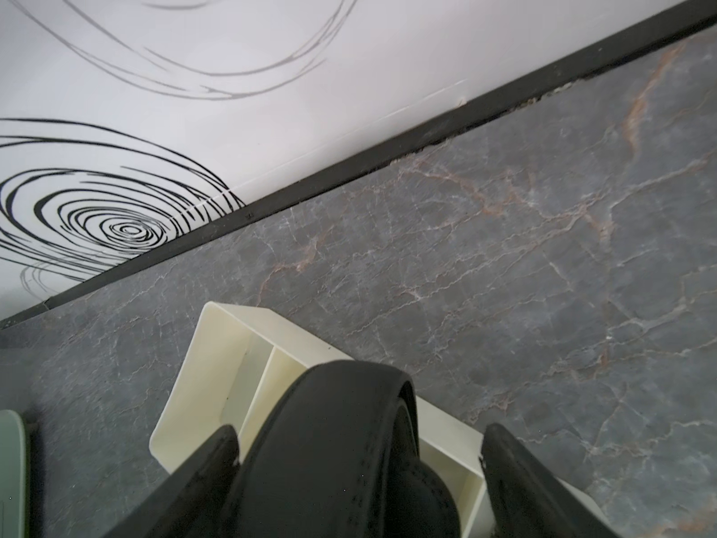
A string stretched from point x=117, y=90 to point x=643, y=262 would measure 34.8 cm.
The straight-line distance between point x=252, y=46 and point x=650, y=44 is 24.6 cm.
Measured from the camera, point x=252, y=46 is 19.4 cm away.
Between point x=151, y=421 and point x=510, y=399, the one that lies farther from the camera is point x=151, y=421.
The range from the camera to point x=650, y=44 is 18.0 cm.
How much farther point x=251, y=259 is than point x=117, y=90 from the camera: 9.7 cm.
The range from the camera to point x=643, y=262 is 17.3 cm.
